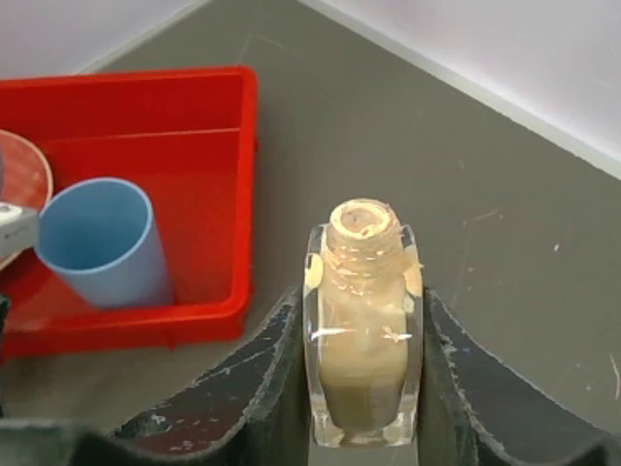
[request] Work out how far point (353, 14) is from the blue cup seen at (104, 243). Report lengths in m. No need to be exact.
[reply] 0.47 m
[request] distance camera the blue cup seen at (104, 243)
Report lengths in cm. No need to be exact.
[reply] 57 cm
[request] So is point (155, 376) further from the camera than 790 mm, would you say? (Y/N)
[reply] N
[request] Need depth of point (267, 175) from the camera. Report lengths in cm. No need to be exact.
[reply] 70 cm
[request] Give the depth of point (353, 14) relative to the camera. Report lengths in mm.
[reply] 853 mm
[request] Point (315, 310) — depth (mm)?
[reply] 114 mm
